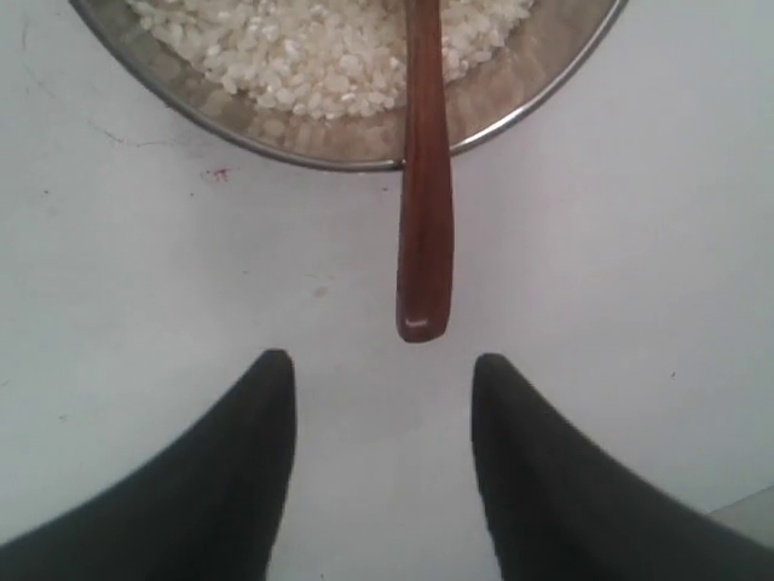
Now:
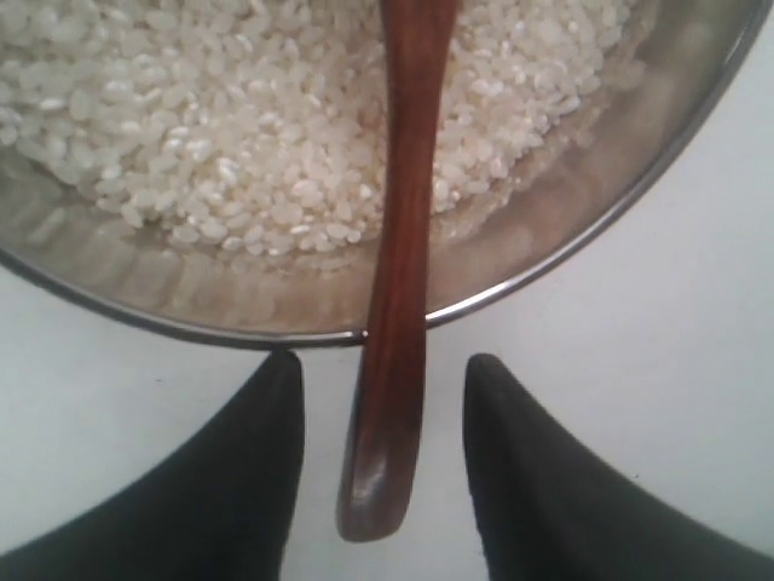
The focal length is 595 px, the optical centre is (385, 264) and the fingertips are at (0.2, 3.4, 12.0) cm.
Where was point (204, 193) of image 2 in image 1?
[277, 66]
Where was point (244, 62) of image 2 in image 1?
out of view
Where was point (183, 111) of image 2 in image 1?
[257, 5]
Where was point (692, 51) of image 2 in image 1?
out of view
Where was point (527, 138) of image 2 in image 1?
[517, 11]
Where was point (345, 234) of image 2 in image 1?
[382, 100]
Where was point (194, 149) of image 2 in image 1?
[267, 32]
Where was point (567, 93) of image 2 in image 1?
out of view
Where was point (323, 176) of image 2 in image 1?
[361, 51]
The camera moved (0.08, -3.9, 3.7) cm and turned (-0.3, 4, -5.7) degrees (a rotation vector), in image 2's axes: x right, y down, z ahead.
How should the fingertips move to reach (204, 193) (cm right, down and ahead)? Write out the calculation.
In image 1: (277, 66)
Lens distortion: small
Corrected for the turn = (277, 66) rotated by (0.3, -4, 5.7) degrees = (254, 48)
Disparity in y = 48 − 193 = -145 px
Pixels from centre = 48 − 264 = -216 px
Depth = (focal length × move down − pixels from centre × move ahead) / disparity = (595 × (-3.9) − (-216) × 3.7) / (-145) = (-2320.5 − (-799.2)) / (-145) = -1521.3 / (-145) = 10.5 cm
Right of the camera = (x − centre x) × depth / focal length = (204 − 385) × 10.5 / 595 = -3.2 cm
Down from the camera = (y − centre y) × depth / focal length = (193 − 264) × 10.5 / 595 = -1.3 cm
From the fingertips = (right, down, depth) − fingertips = (-3.2, -1.3, 10.5) − (0.2, 3.4, 12.0) = (-3.4, -4.7, -1.5) cm
Between the fingers? no
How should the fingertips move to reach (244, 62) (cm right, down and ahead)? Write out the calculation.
In image 1: out of view, so can't triangulate
Depth ≈ 10.4 cm
Right of the camera = (x − centre x) × depth / focal length = (244 − 385) × 10.4 / 595 = -2.5 cm
Down from the camera = (y − centre y) × depth / focal length = (62 − 264) × 10.4 / 595 = -3.5 cm
From the fingertips = (right, down, depth) − fingertips = (-2.5, -3.5, 10.4) − (0.2, 3.4, 12.0) = (-2.7, -6.9, -1.6) cm
Between the fingers? no
